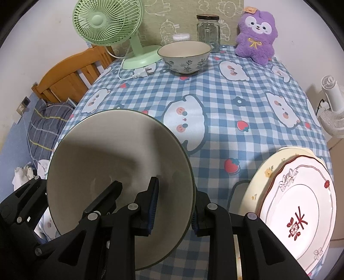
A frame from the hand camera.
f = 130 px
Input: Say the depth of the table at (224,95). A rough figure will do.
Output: It's roughly 243 mm from the lens.
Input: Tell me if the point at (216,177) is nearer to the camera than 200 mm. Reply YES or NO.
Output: YES
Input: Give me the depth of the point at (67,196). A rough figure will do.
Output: That's 91 mm.
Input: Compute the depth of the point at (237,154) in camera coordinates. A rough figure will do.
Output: Its depth is about 181 mm.
